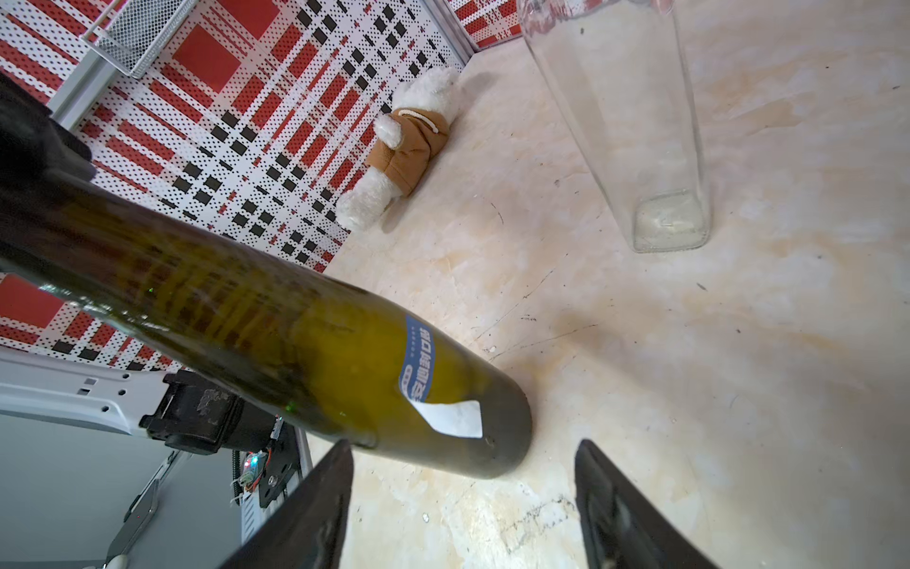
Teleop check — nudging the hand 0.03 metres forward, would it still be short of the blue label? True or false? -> true
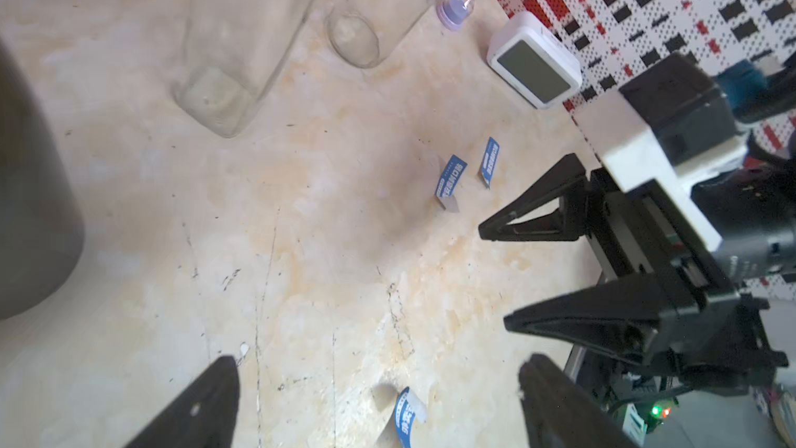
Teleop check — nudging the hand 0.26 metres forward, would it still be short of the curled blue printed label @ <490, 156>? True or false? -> true
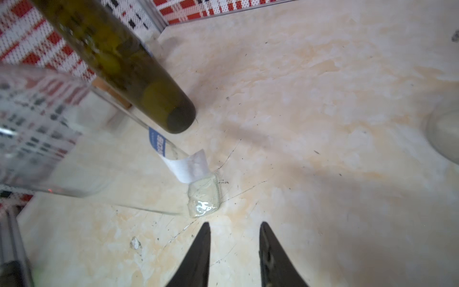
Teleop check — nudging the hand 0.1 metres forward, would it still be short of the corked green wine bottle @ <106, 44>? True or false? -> true
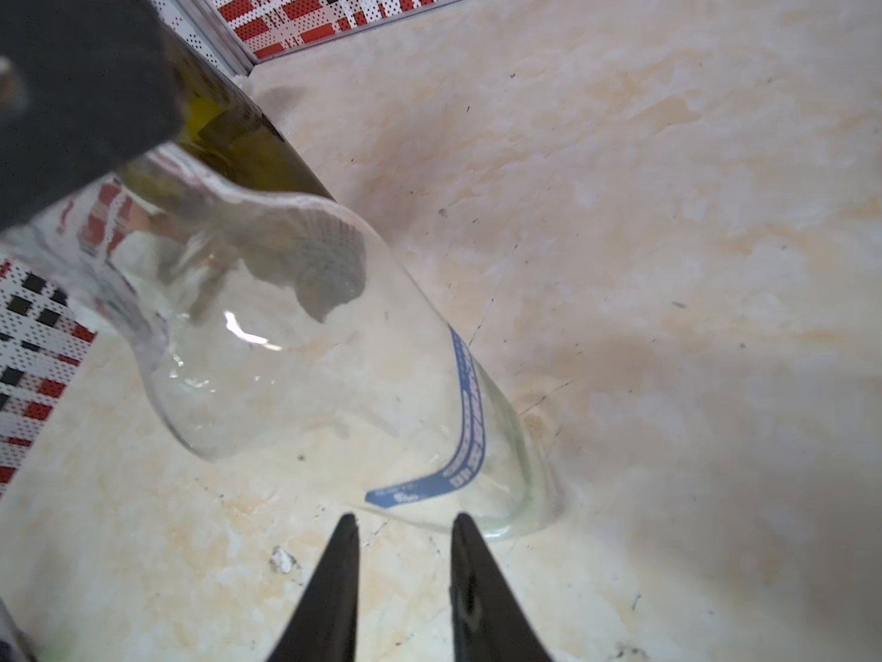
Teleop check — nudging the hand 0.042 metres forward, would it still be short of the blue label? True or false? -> false
